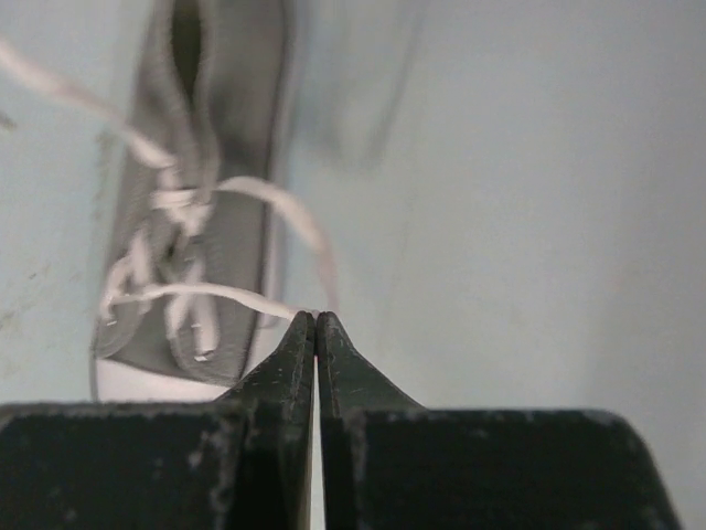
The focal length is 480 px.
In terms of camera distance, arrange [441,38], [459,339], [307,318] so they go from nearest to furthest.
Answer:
[307,318] → [441,38] → [459,339]

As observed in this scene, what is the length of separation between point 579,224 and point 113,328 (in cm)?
23.9

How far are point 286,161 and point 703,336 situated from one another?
0.241 metres

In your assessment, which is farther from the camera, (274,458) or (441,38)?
(441,38)

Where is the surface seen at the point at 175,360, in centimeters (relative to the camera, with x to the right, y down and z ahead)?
(-8.4, 4.5, 21.7)

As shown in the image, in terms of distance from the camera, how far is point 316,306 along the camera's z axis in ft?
0.861

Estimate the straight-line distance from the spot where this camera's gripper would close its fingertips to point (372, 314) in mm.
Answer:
117

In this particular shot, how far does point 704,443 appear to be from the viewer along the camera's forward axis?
10.85 inches

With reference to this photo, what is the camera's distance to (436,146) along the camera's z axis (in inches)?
9.84

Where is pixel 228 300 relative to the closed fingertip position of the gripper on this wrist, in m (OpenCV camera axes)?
(-0.047, -0.001, 0.072)

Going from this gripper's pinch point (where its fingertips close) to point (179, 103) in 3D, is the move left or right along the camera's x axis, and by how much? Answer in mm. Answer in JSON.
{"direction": "left", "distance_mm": 58}

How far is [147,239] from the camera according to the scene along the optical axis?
7.75 inches

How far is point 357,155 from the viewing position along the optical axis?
250mm

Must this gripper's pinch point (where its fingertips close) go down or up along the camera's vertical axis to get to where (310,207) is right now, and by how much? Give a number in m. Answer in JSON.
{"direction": "up", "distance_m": 0.049}

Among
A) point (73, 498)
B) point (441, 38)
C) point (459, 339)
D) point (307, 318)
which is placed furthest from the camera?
point (459, 339)

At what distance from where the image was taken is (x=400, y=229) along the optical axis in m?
0.256

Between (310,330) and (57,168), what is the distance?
21.0 centimetres

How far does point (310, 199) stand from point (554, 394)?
17.2 cm

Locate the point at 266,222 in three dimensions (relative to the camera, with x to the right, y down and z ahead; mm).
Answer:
(-43, -21, 234)

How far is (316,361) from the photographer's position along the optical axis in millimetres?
105

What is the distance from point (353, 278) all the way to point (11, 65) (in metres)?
0.219

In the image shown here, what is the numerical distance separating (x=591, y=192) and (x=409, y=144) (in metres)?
0.097

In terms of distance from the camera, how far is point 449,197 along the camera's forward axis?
254 mm

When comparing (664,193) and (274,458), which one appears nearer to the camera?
(274,458)

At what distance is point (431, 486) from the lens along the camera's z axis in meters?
0.031

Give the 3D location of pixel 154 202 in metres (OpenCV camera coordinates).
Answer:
(-0.083, -0.026, 0.192)

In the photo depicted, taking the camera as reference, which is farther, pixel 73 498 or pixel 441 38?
pixel 441 38
